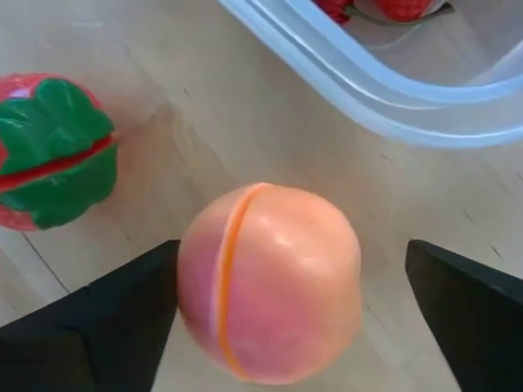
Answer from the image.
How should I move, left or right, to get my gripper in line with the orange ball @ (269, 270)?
Left

